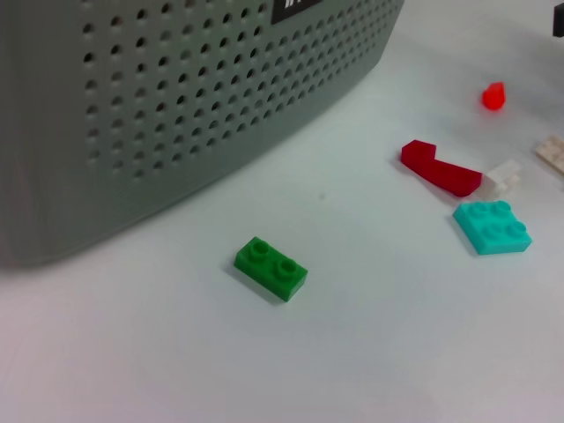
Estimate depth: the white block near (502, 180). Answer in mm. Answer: 327mm
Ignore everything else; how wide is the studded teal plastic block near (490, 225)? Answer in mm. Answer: 34mm
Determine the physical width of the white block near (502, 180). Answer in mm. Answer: 17mm
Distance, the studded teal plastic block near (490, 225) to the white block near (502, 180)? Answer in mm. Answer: 43mm
